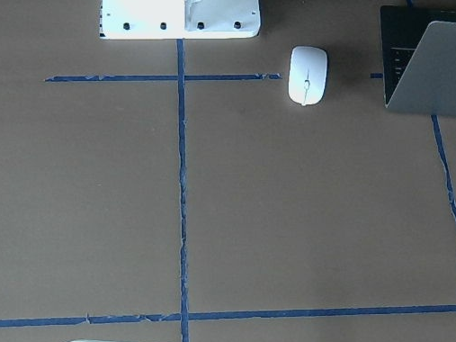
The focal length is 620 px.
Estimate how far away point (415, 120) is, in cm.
98.0
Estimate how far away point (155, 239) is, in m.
0.879
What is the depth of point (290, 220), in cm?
90.3
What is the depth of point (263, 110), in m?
0.976
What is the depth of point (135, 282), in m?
0.854
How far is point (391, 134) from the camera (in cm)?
97.1
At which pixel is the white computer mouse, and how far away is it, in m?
(307, 85), 0.972 m
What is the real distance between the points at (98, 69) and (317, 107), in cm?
35.8
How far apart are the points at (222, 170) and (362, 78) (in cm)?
29.2
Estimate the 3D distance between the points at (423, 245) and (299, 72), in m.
0.331
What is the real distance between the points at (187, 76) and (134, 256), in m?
0.324
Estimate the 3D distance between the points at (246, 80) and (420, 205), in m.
0.338
